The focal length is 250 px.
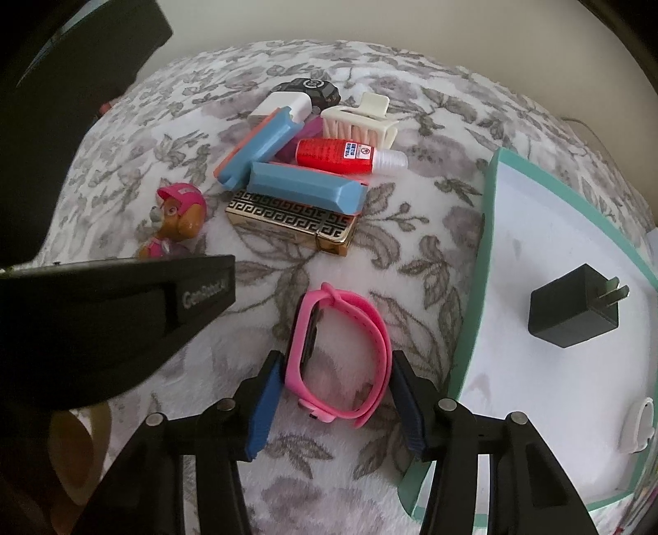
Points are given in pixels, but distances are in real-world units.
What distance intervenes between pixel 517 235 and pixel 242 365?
197 millimetres

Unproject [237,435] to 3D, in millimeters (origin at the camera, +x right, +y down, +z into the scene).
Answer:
(-30, 45, 65)

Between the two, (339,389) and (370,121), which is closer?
(339,389)

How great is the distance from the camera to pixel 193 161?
18.5 cm

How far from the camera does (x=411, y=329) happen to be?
13.0 cm

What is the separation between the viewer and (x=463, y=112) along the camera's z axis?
187 mm

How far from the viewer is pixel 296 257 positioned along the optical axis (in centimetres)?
14.6

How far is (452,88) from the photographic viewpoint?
0.692ft

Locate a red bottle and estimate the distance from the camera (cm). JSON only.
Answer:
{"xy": [341, 156], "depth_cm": 15.0}

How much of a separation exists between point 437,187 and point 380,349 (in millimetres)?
123

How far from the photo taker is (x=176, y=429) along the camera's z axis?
0.208 feet

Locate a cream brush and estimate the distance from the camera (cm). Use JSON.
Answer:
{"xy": [357, 121], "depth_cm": 14.6}

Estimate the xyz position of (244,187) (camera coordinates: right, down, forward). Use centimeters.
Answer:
(-5.8, -6.7, 14.7)

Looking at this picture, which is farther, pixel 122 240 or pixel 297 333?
pixel 122 240

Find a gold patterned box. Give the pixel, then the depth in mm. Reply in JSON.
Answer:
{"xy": [292, 220], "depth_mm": 137}

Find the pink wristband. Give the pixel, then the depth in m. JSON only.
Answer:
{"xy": [339, 354], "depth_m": 0.128}

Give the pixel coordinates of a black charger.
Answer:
(576,312)

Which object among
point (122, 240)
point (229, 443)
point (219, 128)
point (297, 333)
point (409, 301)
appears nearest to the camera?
point (229, 443)

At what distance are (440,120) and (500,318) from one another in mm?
187

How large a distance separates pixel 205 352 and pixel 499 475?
150 mm

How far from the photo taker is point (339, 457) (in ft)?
0.36

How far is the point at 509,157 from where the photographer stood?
135 mm
